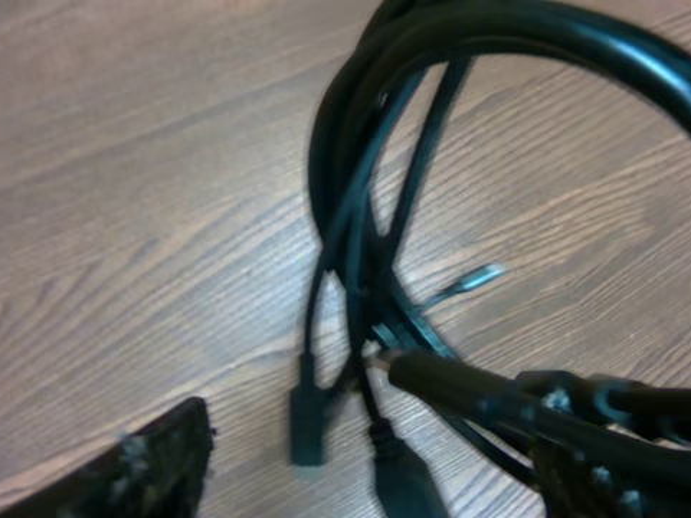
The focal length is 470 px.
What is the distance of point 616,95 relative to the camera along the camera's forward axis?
0.46 metres

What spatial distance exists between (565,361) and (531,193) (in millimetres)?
155

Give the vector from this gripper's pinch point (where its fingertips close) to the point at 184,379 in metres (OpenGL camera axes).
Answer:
(-0.129, -0.059, -0.274)

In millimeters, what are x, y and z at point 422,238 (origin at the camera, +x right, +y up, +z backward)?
(68, 18, -408)

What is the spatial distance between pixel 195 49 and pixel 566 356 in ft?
1.42

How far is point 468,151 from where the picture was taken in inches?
17.00

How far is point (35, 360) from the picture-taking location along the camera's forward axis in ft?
1.20

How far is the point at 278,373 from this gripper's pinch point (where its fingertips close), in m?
0.29

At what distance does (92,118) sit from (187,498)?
0.41 m

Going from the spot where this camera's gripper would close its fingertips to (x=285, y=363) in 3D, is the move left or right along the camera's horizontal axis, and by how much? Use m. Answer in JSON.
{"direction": "left", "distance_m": 0.053}

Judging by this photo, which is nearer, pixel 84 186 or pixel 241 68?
pixel 84 186

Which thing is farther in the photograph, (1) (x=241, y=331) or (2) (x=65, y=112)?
(2) (x=65, y=112)

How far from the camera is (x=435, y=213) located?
0.41 meters

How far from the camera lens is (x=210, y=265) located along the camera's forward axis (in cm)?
39.2

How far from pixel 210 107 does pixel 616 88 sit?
403 mm

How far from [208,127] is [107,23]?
138 millimetres

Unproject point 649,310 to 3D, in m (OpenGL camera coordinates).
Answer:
(0.279, -0.047, -0.406)

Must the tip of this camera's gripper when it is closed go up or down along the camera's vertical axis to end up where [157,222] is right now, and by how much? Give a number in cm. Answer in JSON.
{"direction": "up", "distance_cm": 6.4}

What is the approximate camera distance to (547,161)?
1.427 feet

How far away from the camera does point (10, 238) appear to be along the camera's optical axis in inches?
15.25

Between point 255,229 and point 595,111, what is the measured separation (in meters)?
0.35

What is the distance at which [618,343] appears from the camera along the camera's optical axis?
39.7 centimetres

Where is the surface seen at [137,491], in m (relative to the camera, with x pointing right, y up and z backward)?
(-0.032, -0.036, -0.074)

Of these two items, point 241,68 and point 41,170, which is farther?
point 241,68

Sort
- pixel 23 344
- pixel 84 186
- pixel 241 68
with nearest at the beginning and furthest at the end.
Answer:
pixel 23 344 → pixel 84 186 → pixel 241 68

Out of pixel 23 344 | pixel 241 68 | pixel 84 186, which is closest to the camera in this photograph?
pixel 23 344

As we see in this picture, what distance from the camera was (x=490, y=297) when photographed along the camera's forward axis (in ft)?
1.31
